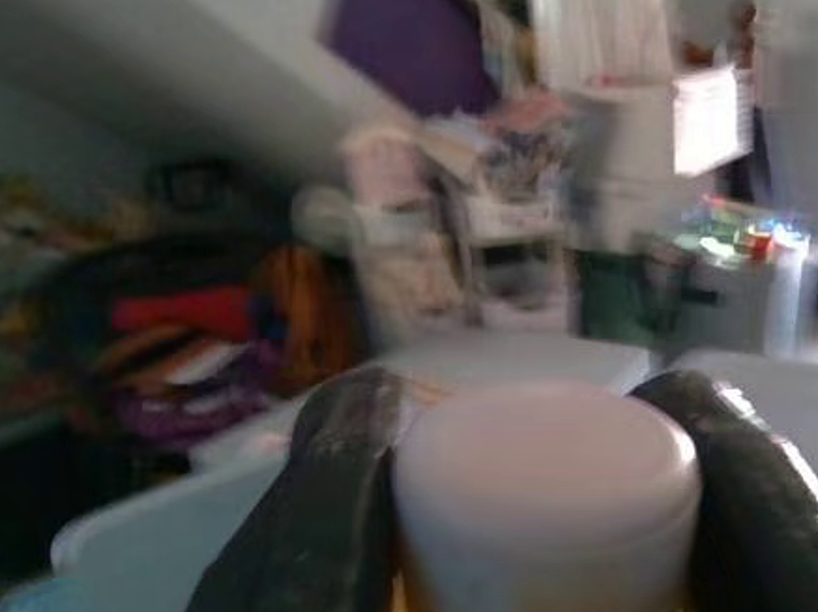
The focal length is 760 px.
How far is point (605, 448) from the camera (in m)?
0.07
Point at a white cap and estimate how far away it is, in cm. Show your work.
Pixel: (549, 495)
Opposite edges: (403, 536), (691, 536)
Size in pixels = 691 - 403 = 288 px
Real size ≈ 2.5 cm
Depth = focal length × real size / size in pixels = 760 × 2.5 / 288 = 6.6 cm
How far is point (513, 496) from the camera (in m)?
0.07
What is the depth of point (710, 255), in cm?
157.0
